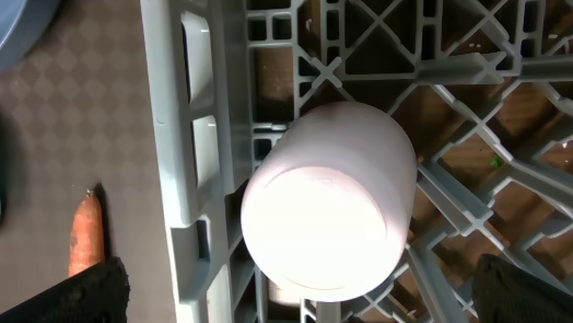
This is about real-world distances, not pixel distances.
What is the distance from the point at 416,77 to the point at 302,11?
71mm

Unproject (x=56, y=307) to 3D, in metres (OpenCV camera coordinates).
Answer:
(-0.048, 0.030, 0.074)

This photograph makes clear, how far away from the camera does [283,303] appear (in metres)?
0.24

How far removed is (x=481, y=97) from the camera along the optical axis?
0.19 metres

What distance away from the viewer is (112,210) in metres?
0.24

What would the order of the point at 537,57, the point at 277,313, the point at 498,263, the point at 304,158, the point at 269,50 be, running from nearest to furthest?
the point at 498,263 < the point at 304,158 < the point at 537,57 < the point at 269,50 < the point at 277,313

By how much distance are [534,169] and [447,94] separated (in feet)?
0.18

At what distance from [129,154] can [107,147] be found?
0.01m

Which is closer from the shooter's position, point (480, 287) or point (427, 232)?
point (480, 287)

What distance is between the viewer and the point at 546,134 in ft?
0.62

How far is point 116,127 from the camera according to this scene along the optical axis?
0.23m

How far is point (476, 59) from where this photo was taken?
0.370 feet

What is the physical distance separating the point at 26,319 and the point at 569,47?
0.815 feet

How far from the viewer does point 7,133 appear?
237 mm

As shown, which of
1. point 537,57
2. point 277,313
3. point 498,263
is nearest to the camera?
point 498,263

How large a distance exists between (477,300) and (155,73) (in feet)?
0.37

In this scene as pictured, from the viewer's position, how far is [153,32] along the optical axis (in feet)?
0.37

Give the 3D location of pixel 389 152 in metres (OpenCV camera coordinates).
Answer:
(0.039, -0.003, 0.133)

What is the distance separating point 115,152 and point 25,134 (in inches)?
2.50

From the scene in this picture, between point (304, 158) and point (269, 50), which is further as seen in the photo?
point (269, 50)

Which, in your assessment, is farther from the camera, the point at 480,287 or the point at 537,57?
the point at 537,57

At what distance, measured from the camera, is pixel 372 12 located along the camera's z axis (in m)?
0.17

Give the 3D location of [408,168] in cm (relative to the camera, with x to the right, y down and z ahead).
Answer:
(5.0, 0.3, 14.5)
